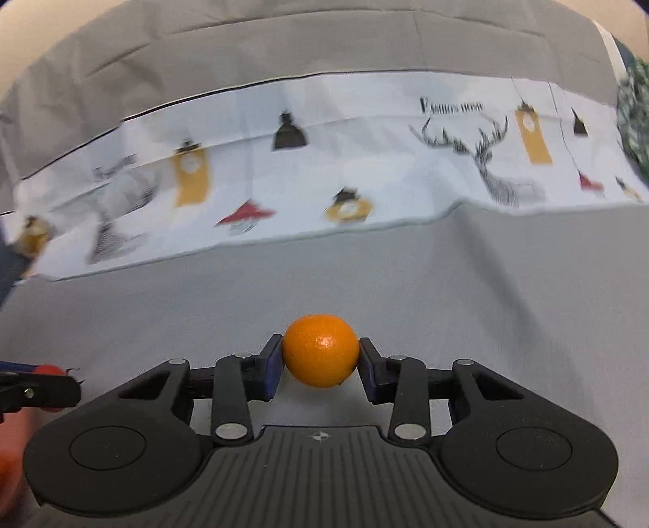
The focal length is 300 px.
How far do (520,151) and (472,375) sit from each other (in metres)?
0.51

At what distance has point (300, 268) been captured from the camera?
30.4 cm

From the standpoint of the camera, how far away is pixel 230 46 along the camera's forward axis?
0.38m

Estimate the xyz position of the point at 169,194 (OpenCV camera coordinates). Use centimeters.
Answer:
(-25.6, -13.0, 45.4)

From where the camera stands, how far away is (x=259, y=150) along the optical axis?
18.00 inches

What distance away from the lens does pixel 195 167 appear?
0.45 m

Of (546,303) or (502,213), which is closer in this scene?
(546,303)

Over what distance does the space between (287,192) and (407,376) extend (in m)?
0.38

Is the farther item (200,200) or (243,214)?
(200,200)

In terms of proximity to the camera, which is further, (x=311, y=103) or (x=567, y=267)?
(x=311, y=103)

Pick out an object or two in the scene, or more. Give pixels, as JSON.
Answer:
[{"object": "tomato", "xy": [51, 371]}]

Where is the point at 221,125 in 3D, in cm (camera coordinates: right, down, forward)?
(-16.3, -23.7, 43.4)

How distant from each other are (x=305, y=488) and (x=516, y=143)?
57.2 centimetres

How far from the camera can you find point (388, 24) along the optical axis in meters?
0.39

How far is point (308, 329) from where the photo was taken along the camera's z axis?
0.422 ft

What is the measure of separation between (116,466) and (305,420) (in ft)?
0.52

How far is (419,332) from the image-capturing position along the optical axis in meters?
0.23

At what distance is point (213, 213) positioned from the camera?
0.41 metres
